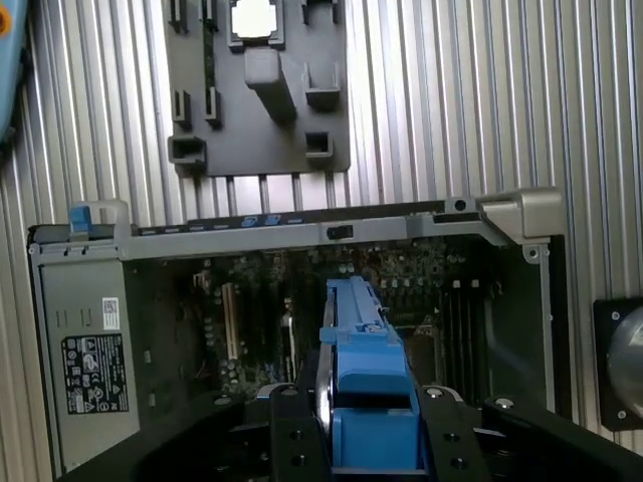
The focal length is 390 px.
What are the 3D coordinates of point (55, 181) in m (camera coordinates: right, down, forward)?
(-0.324, -0.075, 0.471)

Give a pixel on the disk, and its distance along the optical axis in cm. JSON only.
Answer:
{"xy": [365, 352], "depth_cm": 11.0}

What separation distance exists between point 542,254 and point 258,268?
28.8cm

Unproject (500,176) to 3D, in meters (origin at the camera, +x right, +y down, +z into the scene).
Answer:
(0.208, -0.078, 0.458)

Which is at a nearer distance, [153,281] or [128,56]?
[153,281]

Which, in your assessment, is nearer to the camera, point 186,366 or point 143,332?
point 143,332

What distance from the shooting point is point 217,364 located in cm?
45.6

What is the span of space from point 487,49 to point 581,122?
5.43 inches

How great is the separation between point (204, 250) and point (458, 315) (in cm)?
29.9

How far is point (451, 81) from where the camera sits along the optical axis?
455 millimetres

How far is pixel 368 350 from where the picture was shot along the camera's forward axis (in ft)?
0.37

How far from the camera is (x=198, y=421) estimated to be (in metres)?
0.09

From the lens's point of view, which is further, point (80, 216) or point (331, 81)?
point (331, 81)

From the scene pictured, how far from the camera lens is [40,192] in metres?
0.47

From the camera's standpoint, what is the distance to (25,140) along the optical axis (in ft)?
1.54

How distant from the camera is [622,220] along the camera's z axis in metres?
0.46

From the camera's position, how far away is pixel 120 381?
1.031ft

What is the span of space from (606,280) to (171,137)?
527mm
